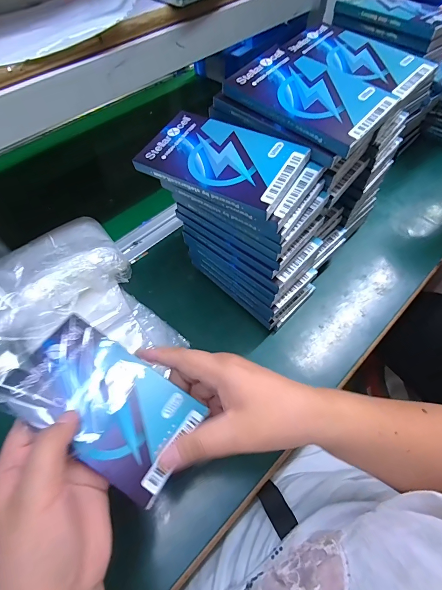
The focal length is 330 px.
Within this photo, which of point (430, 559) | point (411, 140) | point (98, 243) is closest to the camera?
point (430, 559)

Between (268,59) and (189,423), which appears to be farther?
(268,59)

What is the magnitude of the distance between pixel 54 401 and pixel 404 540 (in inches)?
9.58

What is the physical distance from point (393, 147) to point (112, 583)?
0.54m

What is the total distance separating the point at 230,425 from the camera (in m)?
0.22

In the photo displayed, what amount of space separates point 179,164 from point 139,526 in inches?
14.39

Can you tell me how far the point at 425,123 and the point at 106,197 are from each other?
601 mm

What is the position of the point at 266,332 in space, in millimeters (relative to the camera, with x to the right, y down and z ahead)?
(54, 44, 384)

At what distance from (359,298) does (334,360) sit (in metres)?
0.10

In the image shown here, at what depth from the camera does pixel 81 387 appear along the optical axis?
239 millimetres

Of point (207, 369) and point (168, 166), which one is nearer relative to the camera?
point (207, 369)

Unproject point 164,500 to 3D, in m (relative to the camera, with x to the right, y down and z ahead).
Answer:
(-0.062, 0.228, 0.361)

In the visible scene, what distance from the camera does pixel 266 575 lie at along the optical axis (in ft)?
0.76

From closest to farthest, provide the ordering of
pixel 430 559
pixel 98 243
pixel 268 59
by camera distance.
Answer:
pixel 430 559, pixel 268 59, pixel 98 243

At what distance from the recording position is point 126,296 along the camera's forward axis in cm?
40.9

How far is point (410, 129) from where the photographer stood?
57.7 cm

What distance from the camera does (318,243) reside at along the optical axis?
1.123ft

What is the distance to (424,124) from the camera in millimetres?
571

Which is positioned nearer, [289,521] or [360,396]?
[360,396]

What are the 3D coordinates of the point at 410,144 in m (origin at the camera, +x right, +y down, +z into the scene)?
(0.337, -0.268, 0.579)

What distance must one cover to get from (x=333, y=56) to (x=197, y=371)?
1.051 ft

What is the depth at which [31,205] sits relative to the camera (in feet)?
1.84

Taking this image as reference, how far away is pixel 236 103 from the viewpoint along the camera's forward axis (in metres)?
0.30
